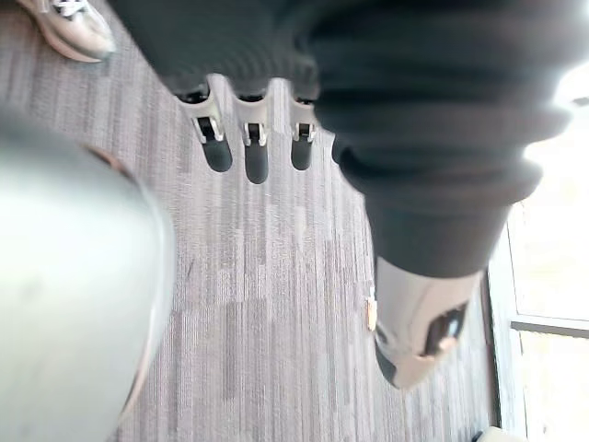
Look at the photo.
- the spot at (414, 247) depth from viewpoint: 6.8 cm
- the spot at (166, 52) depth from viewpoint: 9.7 cm
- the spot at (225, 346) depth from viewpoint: 68.1 cm
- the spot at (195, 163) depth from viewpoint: 66.9 cm
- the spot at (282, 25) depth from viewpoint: 5.4 cm
